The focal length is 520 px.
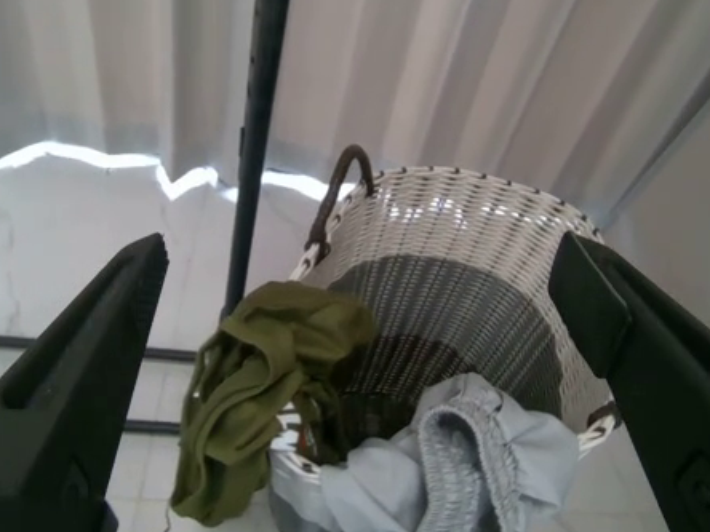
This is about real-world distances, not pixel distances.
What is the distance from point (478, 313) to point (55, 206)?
0.927 m

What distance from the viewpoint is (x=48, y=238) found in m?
1.036

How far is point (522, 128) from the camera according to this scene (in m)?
1.338

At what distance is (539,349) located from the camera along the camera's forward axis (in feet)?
2.415

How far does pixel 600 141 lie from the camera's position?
4.575 ft

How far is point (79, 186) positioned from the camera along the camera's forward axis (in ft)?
3.858

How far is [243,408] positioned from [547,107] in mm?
1196

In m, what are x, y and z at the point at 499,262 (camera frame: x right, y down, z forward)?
(0.208, -0.005, 0.768)

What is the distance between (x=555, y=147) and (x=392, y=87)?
47.6cm

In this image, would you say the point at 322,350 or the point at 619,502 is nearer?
the point at 322,350

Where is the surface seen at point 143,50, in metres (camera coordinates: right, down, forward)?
(-0.472, -0.481, 1.122)

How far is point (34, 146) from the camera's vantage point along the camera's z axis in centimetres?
120.5

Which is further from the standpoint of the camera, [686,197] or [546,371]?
[686,197]

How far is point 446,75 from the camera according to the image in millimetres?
1189

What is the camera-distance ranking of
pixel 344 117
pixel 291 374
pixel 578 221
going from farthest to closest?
pixel 344 117, pixel 578 221, pixel 291 374

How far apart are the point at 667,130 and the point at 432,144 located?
0.574 meters

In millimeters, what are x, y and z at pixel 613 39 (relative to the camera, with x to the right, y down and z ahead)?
(590, -521, 1219)

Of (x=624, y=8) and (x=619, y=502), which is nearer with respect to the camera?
(x=619, y=502)

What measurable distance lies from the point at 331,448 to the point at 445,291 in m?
0.410

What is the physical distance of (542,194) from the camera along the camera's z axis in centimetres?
71.3

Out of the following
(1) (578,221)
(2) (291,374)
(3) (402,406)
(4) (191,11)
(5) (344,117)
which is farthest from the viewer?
(5) (344,117)

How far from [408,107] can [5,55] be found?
0.909 m

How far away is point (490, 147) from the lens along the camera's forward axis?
4.380 feet
